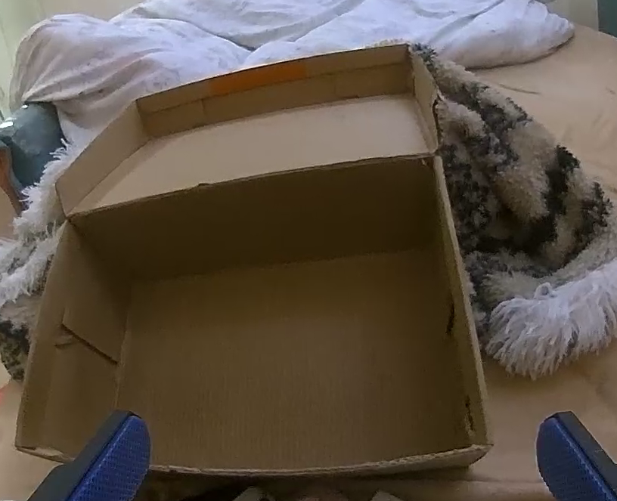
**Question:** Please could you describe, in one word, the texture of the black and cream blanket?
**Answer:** Shaggy

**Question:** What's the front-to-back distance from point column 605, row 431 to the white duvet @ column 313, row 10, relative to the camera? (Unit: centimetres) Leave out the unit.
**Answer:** 93.3

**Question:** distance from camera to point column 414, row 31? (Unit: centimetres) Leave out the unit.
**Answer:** 100.2

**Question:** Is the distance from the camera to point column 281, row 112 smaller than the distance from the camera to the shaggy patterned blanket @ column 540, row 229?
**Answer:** nope

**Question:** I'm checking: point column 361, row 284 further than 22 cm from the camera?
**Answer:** yep

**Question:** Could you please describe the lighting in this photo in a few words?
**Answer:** Soft, slightly dim indoor light

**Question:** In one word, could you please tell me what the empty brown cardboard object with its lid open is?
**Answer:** Box

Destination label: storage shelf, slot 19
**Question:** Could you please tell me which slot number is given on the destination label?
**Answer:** The label gives slot 19.

